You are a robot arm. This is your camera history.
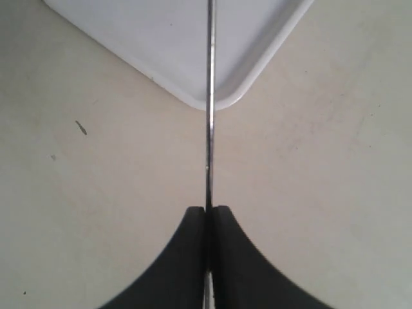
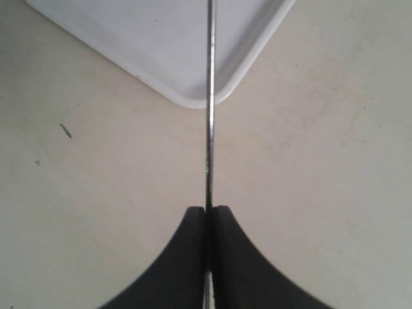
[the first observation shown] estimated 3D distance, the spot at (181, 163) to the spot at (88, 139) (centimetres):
8
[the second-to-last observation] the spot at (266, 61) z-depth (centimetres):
23
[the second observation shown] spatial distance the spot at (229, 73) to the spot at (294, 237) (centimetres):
12
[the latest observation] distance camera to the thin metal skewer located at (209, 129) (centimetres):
23
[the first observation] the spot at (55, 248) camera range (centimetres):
25
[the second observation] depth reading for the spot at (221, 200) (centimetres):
22
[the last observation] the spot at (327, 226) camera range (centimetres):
22
